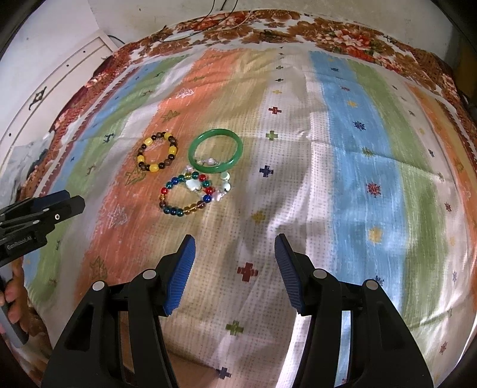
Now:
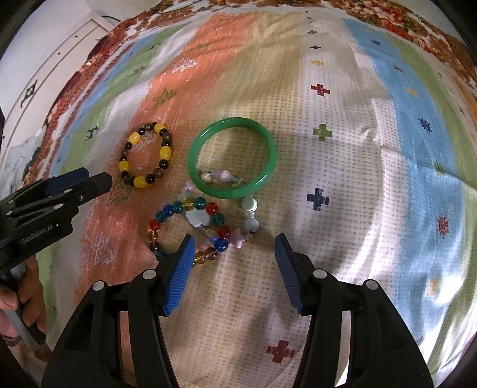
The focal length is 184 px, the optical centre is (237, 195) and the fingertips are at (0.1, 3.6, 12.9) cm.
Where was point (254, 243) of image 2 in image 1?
[227, 198]
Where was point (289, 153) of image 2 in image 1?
[250, 147]
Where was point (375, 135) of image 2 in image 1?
[308, 134]
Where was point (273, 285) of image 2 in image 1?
[240, 223]
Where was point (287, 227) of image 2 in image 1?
[247, 186]
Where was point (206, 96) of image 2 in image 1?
[200, 116]
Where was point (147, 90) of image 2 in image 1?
[156, 109]
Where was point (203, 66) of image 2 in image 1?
[198, 95]
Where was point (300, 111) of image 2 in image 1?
[259, 124]
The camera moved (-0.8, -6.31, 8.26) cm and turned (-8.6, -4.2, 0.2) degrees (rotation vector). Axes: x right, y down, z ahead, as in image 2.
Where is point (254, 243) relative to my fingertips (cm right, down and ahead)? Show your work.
Same point in image 1: (227, 198)
Lens distortion: small
Without the rotation = (227, 198) rotated by (8.6, 4.2, -0.2) degrees = (240, 170)
Shift in y = 170 - 243 = -73 px
Pixels from centre = 170 - 195 = -25 px
Depth = (focal length × move down - pixels from centre × move ahead) / shift = (184 × (-6.31) - (-25) × 8.26) / (-73) = (-1161.04 - (-206.5)) / (-73) = -954.54 / (-73) = 13.1 cm
Right of the camera = (x - centre x) × depth / focal length = (254 - 237) × 13.1 / 184 = 1.2 cm
Down from the camera = (y - centre y) × depth / focal length = (243 - 195) × 13.1 / 184 = 3.4 cm
From the fingertips = (right, down, depth) - fingertips = (1.2, 3.4, 13.1) - (0.1, 3.6, 12.9) = (1.1, -0.2, 0.2) cm
Would the fingertips close on that exact spot? yes
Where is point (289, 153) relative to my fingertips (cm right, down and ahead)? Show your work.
Same point in image 1: (250, 147)
Lens distortion: small
Without the rotation = (250, 147) rotated by (8.6, 4.2, -0.2) degrees = (265, 115)
Shift in y = 115 - 153 = -38 px
Pixels from centre = 115 - 195 = -80 px
Depth = (focal length × move down - pixels from centre × move ahead) / shift = (184 × (-6.31) - (-80) × 8.26) / (-38) = (-1161.04 - (-660.8)) / (-38) = -500.24 / (-38) = 13.2 cm
Right of the camera ≈ 3.9 cm
Down from the camera ≈ -3.2 cm
From the fingertips = (right, down, depth) - fingertips = (3.9, -3.2, 13.2) - (0.1, 3.6, 12.9) = (3.8, -6.8, 0.3) cm
Would the fingertips close on that exact spot? no
